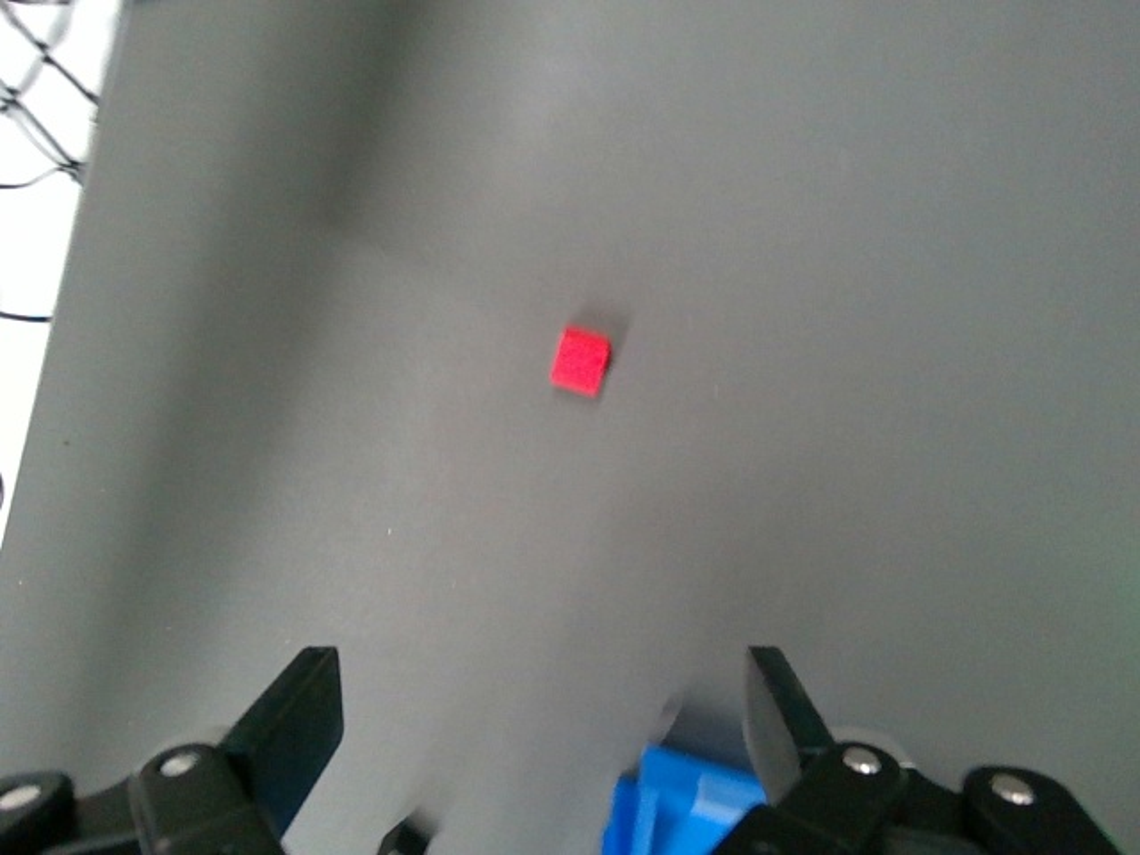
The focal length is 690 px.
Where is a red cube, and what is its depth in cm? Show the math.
Position in the image: (583, 351)
Endpoints: (572, 390), (589, 330)
Size in the image = sqrt((589 - 572)^2 + (390 - 330)^2) = 62 px
Actual size ≈ 4.8 cm
Depth = focal length * actual size / size in the image = 690 * 4.8 / 62 = 53.4 cm
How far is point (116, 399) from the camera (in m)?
0.563
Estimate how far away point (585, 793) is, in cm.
64.6
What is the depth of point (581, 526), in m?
0.574
